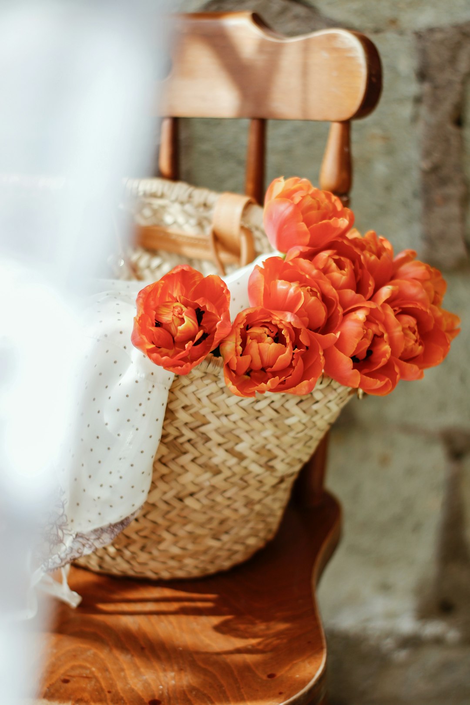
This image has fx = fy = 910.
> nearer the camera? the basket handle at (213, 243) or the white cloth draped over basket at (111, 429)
white cloth draped over basket
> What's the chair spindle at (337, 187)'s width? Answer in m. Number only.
0.027
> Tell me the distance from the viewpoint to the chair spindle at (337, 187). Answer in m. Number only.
0.820
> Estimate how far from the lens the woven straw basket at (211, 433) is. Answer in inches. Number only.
26.9
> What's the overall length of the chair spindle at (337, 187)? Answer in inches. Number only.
13.5
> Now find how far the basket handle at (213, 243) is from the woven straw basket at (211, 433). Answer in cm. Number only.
19.7
